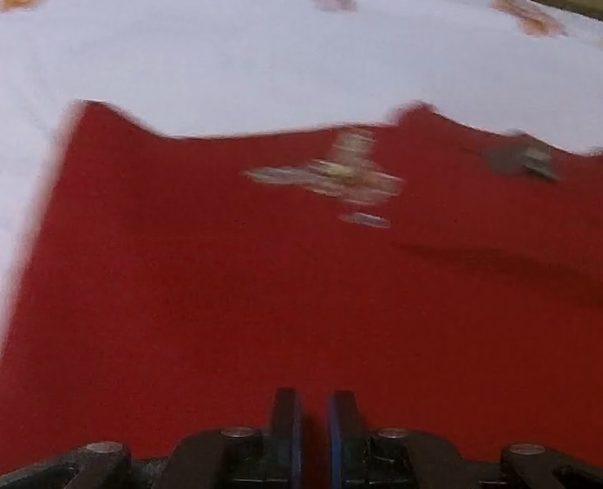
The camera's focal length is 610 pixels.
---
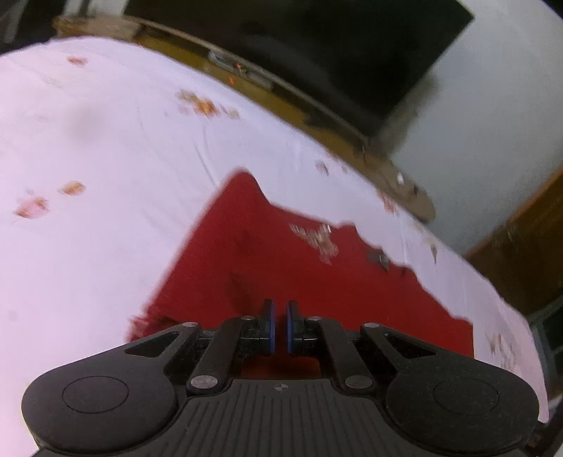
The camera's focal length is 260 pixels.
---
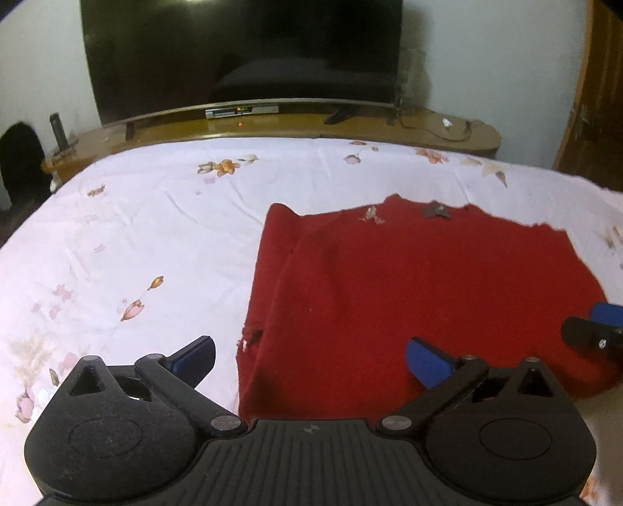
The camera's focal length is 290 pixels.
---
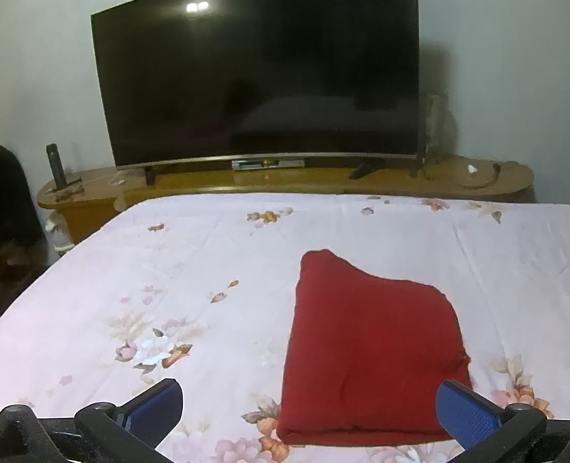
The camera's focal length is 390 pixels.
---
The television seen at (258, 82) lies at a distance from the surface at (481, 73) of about 842 millimeters.
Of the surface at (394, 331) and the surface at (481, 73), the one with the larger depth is the surface at (481, 73).
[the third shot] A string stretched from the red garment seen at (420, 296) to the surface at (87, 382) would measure 252 millimeters.
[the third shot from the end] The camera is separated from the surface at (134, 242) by 180 millimeters.
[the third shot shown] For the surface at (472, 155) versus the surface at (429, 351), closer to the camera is the surface at (429, 351).
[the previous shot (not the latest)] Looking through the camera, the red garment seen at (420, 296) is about 252 millimeters away.
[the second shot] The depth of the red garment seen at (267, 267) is 215 millimeters.
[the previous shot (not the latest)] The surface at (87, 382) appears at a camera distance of 72 millimeters.
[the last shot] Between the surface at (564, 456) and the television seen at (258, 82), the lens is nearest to the surface at (564, 456).
